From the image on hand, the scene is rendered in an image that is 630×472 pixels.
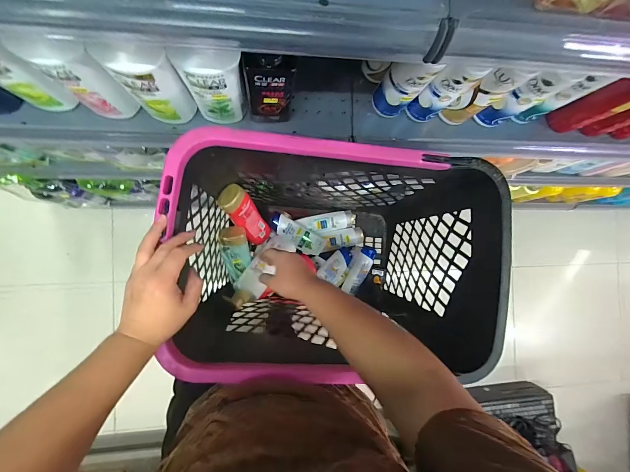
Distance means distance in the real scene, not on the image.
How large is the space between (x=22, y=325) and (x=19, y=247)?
0.326 metres

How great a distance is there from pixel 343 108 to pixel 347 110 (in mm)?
10

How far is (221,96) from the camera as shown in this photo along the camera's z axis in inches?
18.37

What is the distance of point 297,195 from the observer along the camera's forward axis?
82.7 centimetres

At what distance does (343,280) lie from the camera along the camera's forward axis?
902mm

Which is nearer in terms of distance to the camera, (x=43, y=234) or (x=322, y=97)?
(x=322, y=97)

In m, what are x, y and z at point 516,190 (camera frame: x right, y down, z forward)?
(0.780, -0.178, 1.211)

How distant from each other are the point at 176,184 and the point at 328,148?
9.82 inches

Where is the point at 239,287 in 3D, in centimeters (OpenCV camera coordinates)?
(-17.5, 12.0, 73.0)

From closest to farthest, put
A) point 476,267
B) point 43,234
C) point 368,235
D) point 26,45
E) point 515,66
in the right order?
point 26,45
point 515,66
point 476,267
point 368,235
point 43,234

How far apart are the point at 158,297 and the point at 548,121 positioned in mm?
800

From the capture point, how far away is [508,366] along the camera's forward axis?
1.547m

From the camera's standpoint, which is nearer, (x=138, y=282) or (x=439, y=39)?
(x=439, y=39)

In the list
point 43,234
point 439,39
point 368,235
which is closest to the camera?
point 439,39

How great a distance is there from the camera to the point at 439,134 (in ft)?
2.287

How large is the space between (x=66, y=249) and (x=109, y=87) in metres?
1.127

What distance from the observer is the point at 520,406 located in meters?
1.354

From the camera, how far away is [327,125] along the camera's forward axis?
0.617m

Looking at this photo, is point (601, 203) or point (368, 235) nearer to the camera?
point (368, 235)

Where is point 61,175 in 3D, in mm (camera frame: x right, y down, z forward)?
(-704, -169, 870)

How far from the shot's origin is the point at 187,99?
519 millimetres

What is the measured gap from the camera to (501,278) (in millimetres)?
532

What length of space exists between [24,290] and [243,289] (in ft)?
3.799
